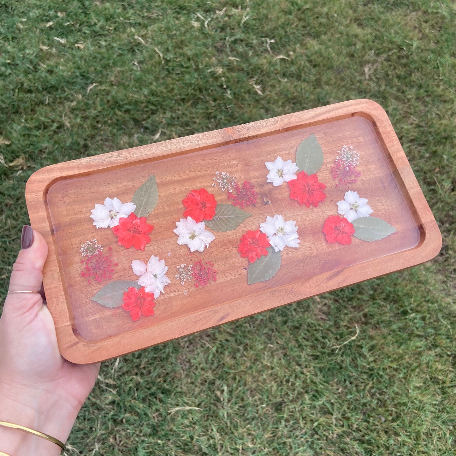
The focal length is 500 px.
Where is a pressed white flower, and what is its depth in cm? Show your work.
Location: (110, 212)
Edges: (91, 218), (134, 204)
Apparent size = √((134 − 91)² + (218 − 204)²) = 45 px
Actual size ≈ 3.3 cm
Distance from the camera = focal length × actual size ÷ apparent size = 500 × 3.3 ÷ 45 = 36.7 cm
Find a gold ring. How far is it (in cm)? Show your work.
Location: (22, 292)
Edges: (6, 292), (37, 292)
Apparent size = 37 − 6 = 31 px
Actual size ≈ 2.1 cm
Distance from the camera = focal length × actual size ÷ apparent size = 500 × 2.1 ÷ 31 = 33.9 cm
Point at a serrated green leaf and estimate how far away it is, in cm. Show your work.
Location: (114, 293)
Edges: (95, 302), (136, 281)
Apparent size = √((136 − 95)² + (302 − 281)²) = 46 px
Actual size ≈ 3.2 cm
Distance from the camera = focal length × actual size ÷ apparent size = 500 × 3.2 ÷ 46 = 34.8 cm
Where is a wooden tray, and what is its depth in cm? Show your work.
Location: (198, 170)
Edges: (44, 269), (415, 180)
Apparent size = √((415 − 44)² + (269 − 180)²) = 382 px
Actual size ≈ 28.3 cm
Distance from the camera = focal length × actual size ÷ apparent size = 500 × 28.3 ÷ 382 = 37.0 cm
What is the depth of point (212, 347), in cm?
44.3
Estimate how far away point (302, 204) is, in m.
0.382
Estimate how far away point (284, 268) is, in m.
0.370
